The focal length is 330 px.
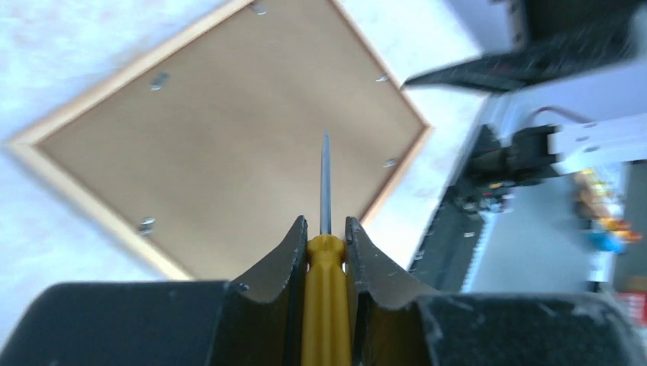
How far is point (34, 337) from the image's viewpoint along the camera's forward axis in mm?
31

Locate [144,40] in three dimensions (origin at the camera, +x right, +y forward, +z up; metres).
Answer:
(-0.204, 0.362, 0.159)

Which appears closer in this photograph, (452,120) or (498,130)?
(452,120)

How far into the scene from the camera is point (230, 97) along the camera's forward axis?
396 millimetres

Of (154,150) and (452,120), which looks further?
(452,120)

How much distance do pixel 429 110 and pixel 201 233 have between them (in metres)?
0.438

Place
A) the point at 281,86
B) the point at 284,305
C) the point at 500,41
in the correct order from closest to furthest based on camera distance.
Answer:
the point at 284,305 → the point at 281,86 → the point at 500,41

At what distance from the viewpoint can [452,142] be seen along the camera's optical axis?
2.006 ft

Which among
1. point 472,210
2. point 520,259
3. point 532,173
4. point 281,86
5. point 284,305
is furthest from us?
point 520,259

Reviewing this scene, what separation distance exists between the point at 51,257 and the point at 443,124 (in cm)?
58.3

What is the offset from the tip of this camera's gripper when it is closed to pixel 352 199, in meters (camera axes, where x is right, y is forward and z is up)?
(0.034, 0.319, -0.004)

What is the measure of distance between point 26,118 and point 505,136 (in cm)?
76.7

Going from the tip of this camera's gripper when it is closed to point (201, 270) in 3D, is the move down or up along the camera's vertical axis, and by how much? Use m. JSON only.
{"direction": "down", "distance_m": 0.074}

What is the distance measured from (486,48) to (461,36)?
8.5 centimetres

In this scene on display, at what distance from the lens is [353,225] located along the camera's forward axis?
0.130 m

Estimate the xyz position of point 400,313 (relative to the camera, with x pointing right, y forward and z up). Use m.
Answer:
(0.009, 0.041, -0.016)

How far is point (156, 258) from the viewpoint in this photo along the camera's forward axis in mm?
329

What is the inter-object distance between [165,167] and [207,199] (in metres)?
0.055

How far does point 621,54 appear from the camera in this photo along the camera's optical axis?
15.7 centimetres

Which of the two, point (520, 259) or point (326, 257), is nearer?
point (326, 257)

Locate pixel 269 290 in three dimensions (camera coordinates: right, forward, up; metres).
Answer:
(-0.013, 0.071, -0.023)

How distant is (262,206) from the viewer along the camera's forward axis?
39.7 centimetres

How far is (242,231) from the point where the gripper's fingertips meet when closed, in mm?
255

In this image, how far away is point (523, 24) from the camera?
0.728 feet

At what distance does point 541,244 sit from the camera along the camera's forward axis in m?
0.712

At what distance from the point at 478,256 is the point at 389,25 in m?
0.441

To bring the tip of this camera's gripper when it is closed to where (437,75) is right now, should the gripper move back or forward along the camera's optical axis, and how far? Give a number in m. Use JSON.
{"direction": "forward", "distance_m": 0.058}
